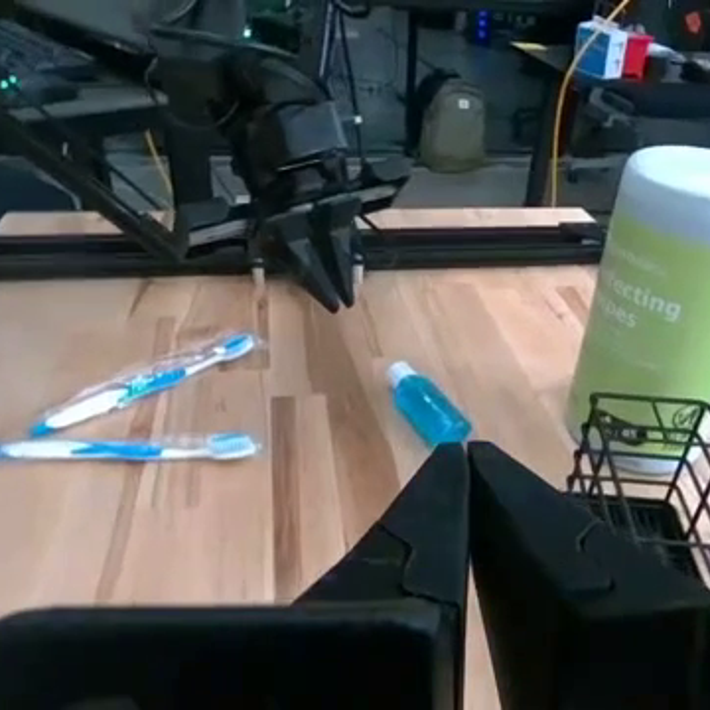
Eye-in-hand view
- Which sideways direction should the gripper take to stay clear of the white cap at column 397, row 371?
- Right.
- Straight-line check: does the blue bottle at column 425, row 405 lie within 20 cm of the fingertips?
- No.
